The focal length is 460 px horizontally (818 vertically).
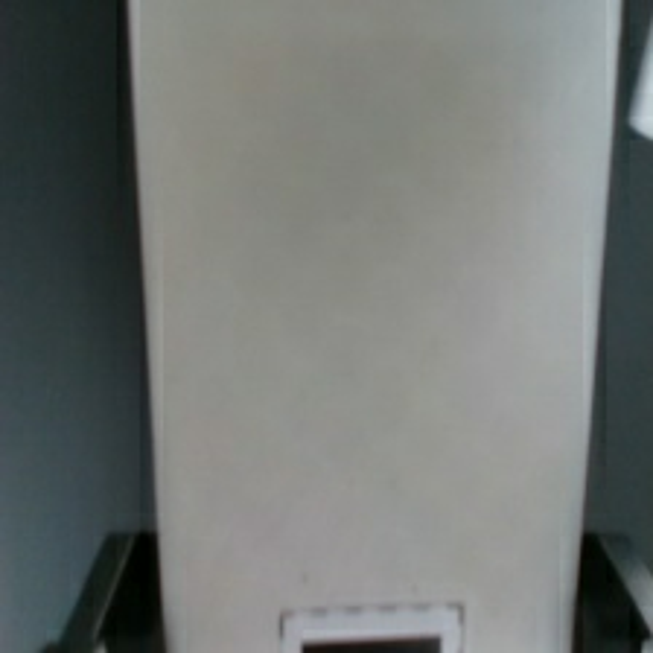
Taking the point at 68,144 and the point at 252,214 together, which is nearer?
the point at 252,214

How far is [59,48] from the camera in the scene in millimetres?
104

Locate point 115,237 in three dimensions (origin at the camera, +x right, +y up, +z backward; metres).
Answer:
(-0.051, 0.011, -0.109)

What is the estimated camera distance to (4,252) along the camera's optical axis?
0.351 ft

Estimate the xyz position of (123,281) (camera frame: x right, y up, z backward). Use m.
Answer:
(-0.049, 0.005, -0.109)

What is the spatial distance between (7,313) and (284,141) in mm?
84

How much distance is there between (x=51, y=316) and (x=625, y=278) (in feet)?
0.451

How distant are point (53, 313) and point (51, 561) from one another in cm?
3.6

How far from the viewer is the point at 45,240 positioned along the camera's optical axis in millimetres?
108

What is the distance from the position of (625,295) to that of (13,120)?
0.145 m

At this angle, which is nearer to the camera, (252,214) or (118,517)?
(252,214)

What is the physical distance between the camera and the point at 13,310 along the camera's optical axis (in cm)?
10.9

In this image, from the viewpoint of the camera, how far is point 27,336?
0.109 m

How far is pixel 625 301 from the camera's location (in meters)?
0.112

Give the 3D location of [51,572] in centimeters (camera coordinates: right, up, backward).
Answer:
(-7.1, -3.6, -11.6)

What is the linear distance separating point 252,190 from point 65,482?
80 millimetres

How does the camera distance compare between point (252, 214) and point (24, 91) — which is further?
point (24, 91)

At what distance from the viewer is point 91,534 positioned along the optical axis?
115mm

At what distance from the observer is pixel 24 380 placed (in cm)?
11.0

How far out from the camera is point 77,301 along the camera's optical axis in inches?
4.30
